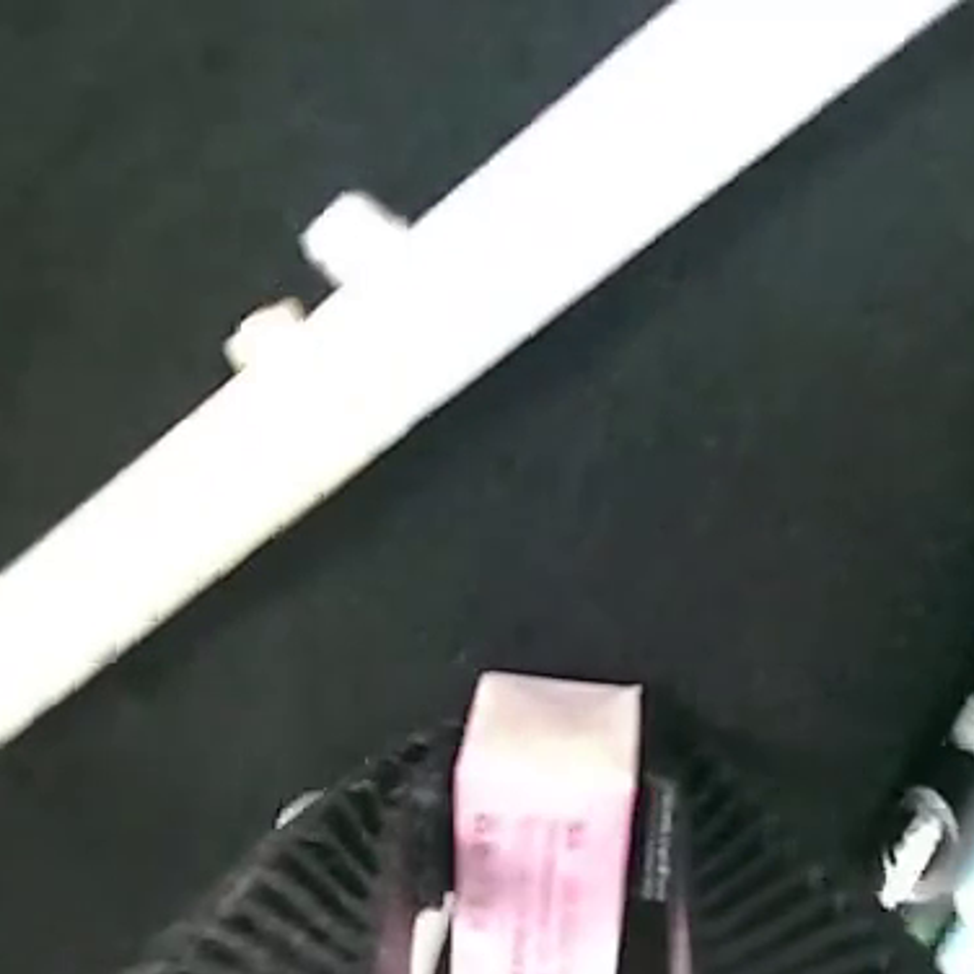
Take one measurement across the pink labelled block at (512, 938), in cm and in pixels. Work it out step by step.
Actual size ≈ 1.7 cm
Endpoints: (452, 932), (617, 950)
Size in pixels = √((617 - 452)² + (950 - 932)²) = 166 px
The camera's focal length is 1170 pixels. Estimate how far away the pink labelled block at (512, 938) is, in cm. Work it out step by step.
Depth = focal length × actual size / size in pixels = 1170 × 1.7 / 166 = 12.0 cm
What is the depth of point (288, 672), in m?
0.12
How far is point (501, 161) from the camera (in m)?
0.10
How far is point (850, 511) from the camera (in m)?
0.11
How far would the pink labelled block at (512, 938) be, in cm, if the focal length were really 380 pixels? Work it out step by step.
Depth = focal length × actual size / size in pixels = 380 × 1.7 / 166 = 3.9 cm
